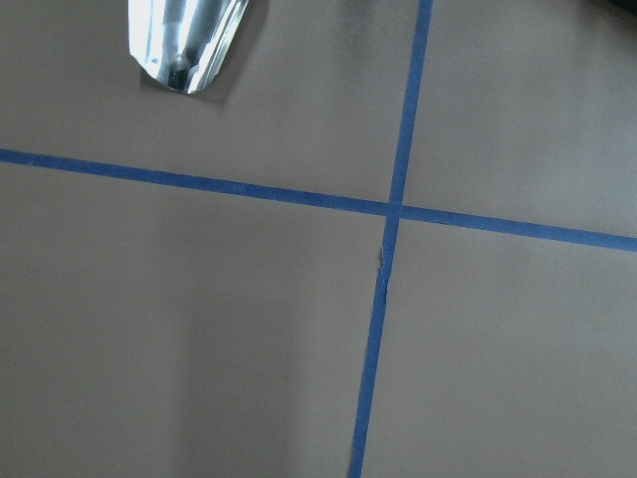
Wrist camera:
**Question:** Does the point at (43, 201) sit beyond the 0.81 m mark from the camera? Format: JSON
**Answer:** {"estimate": false}

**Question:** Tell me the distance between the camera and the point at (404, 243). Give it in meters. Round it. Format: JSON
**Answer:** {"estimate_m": 0.35}

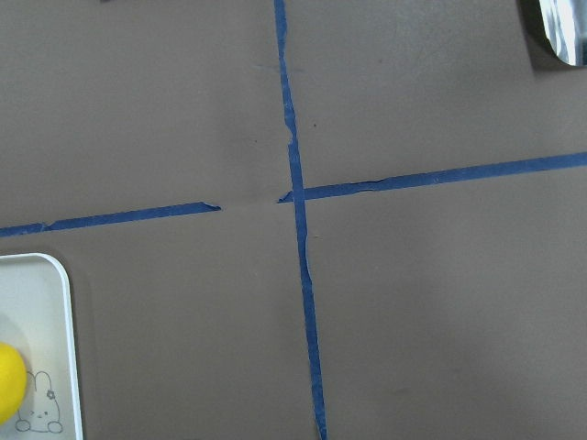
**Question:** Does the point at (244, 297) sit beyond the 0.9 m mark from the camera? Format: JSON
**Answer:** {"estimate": false}

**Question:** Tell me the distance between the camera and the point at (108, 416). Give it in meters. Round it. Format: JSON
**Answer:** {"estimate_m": 0.42}

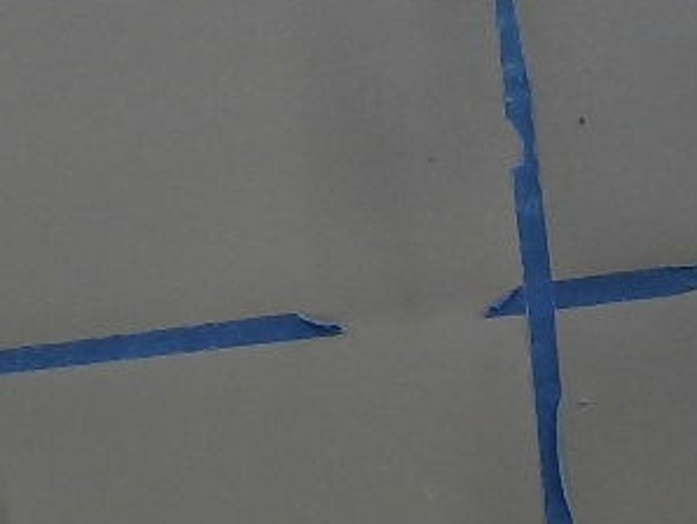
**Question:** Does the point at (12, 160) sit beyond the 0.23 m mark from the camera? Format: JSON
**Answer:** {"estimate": true}

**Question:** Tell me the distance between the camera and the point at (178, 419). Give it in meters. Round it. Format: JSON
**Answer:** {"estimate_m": 0.42}

